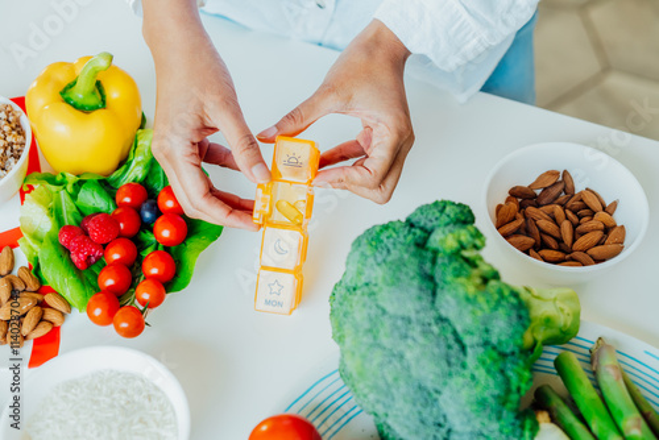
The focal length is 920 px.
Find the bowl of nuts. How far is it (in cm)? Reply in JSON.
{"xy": [564, 211], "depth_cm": 62.8}
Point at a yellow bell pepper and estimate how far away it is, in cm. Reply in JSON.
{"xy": [85, 115], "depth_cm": 65.4}
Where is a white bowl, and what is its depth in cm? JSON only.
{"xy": [583, 177], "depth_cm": 63.0}
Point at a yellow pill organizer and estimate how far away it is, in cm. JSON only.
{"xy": [285, 224], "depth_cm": 59.6}
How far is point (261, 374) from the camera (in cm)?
60.2
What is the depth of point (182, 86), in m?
0.61
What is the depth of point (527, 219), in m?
0.62
